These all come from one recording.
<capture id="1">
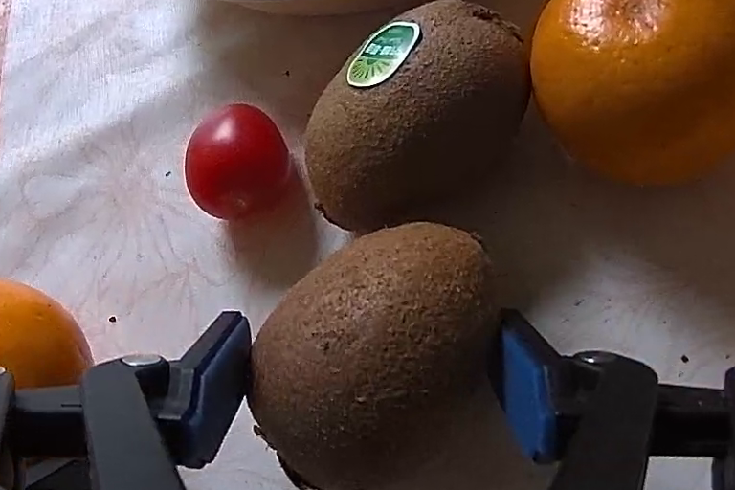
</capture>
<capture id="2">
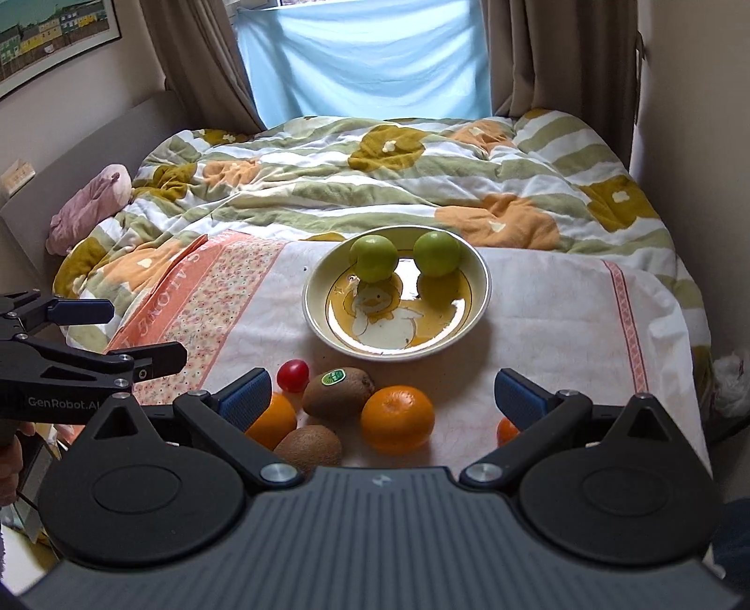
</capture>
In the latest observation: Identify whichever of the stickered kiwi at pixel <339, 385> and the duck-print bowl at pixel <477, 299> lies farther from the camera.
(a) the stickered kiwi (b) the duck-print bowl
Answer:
(b) the duck-print bowl
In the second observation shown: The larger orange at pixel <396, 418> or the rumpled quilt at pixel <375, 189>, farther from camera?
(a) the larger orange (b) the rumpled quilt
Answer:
(b) the rumpled quilt
